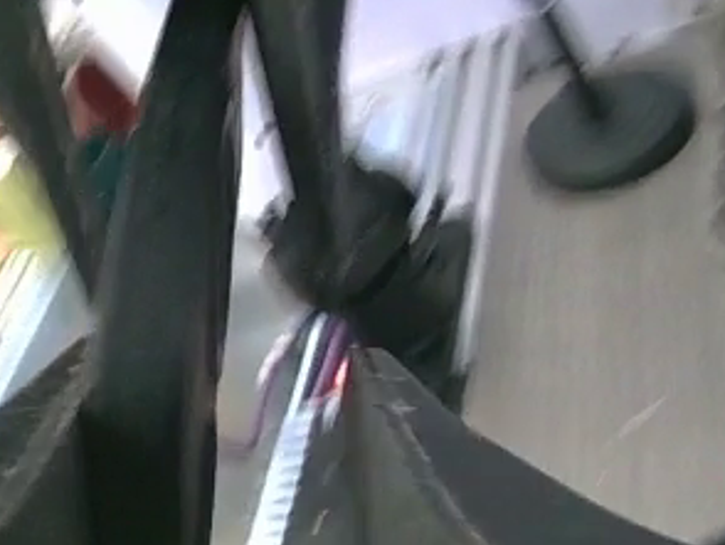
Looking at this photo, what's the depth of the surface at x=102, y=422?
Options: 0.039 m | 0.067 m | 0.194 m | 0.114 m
0.114 m

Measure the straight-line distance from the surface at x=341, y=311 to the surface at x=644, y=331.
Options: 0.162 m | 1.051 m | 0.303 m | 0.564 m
0.162 m

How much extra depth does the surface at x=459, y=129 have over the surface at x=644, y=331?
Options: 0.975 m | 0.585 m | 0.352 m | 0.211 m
0.211 m

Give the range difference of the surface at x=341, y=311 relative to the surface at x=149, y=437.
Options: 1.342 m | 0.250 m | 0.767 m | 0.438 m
0.438 m

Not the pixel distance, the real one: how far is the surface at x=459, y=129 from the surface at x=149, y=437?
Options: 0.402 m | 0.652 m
0.652 m

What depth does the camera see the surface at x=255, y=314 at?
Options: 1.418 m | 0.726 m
0.726 m

